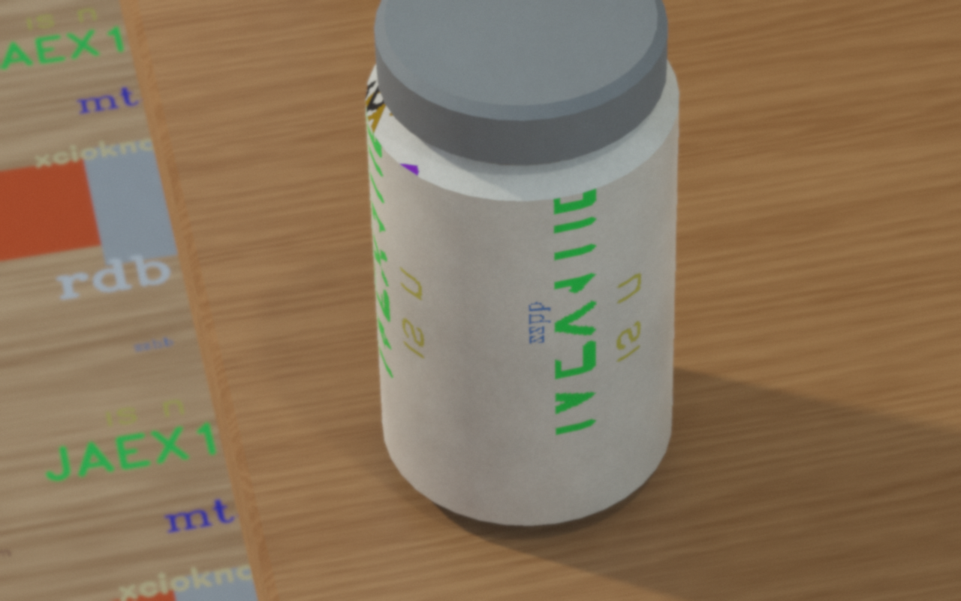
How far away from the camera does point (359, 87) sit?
0.876 meters

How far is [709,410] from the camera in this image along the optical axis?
795mm

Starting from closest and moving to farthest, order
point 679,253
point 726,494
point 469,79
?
point 469,79
point 726,494
point 679,253

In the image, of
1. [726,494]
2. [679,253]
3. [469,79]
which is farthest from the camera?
[679,253]

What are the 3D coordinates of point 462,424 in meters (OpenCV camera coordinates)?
(-0.004, 0.025, 0.747)

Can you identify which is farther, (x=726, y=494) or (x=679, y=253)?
(x=679, y=253)

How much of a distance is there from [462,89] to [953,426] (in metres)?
0.156

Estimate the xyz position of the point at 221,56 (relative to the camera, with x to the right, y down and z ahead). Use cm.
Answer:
(-6.2, -5.8, 88.5)

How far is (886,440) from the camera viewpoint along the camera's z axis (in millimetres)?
788

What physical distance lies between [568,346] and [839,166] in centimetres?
14.4

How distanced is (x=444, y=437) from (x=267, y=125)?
139 millimetres

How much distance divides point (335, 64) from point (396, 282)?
0.157m

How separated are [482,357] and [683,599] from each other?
69 millimetres

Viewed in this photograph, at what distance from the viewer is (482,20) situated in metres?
0.710

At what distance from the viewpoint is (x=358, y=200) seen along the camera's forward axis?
84.6cm

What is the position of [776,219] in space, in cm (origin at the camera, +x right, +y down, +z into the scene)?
(6.7, -1.8, 83.9)

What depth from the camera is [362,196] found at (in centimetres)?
84.7

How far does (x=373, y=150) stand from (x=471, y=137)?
3.2cm

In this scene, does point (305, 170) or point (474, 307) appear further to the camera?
point (305, 170)

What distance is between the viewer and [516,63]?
2.297 feet

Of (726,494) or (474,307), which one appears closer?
(474,307)

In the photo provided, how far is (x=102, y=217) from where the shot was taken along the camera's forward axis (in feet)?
6.812

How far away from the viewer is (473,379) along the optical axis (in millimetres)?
737
